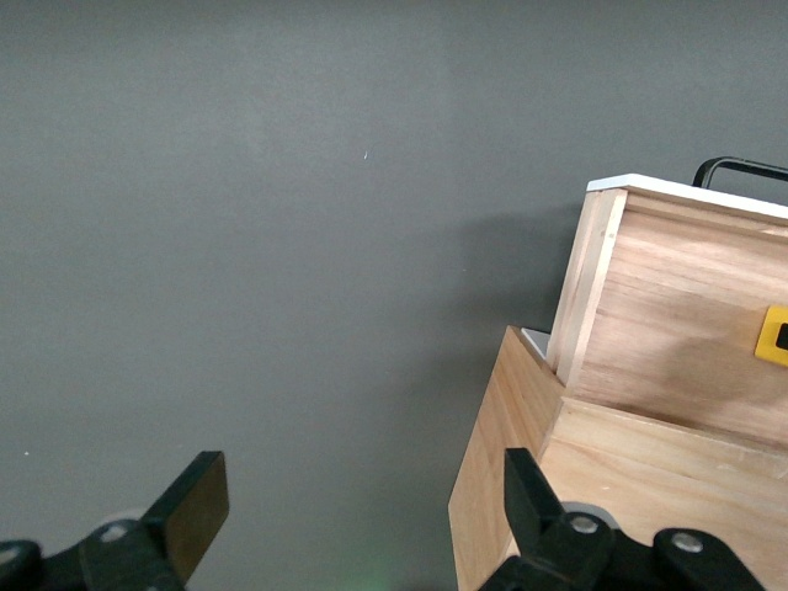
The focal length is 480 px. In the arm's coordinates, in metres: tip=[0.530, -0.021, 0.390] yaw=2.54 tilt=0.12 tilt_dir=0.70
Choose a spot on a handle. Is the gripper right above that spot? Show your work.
Handle: at (759, 169)
Spot straight below the gripper: (400, 283)
Error right in the picture ≈ 0.297 m
Error up in the picture ≈ 0.114 m
Picture right, in the arm's axes = (cos(yaw), sin(yaw)) = (cos(2.54), sin(2.54)) = (-0.824, 0.566)
Picture up, in the arm's axes = (-sin(yaw), cos(yaw)) = (-0.566, -0.824)
Move = error right · picture right + error up · picture up = 0.297 · (-0.824, 0.566) + 0.114 · (-0.566, -0.824) = (-0.309, 0.074) m
Target = tip + move = (0.530, -0.021) + (-0.309, 0.074) = (0.221, 0.053) m
Length of the move = √((-0.309)² + 0.074²) = 0.318 m
Lined up (within 0.02 m)? 0.318 ≥ 0.02, so no
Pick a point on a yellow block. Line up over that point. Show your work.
Yellow block: at (767, 350)
Spot straight below the gripper: (400, 283)
Error right in the picture ≈ 0.335 m
Error up in the picture ≈ -0.043 m
Picture right, in the arm's axes = (cos(yaw), sin(yaw)) = (cos(2.54), sin(2.54)) = (-0.824, 0.566)
Picture up, in the arm's axes = (-sin(yaw), cos(yaw)) = (-0.566, -0.824)
Move = error right · picture right + error up · picture up = 0.335 · (-0.824, 0.566) + (-0.043) · (-0.566, -0.824) = (-0.252, 0.225) m
Target = tip + move = (0.530, -0.021) + (-0.252, 0.225) = (0.278, 0.204) m
Length of the move = √((-0.252)² + 0.225²) = 0.338 m
Lined up before moving (within 0.02 m)? 0.338 ≥ 0.02, so no
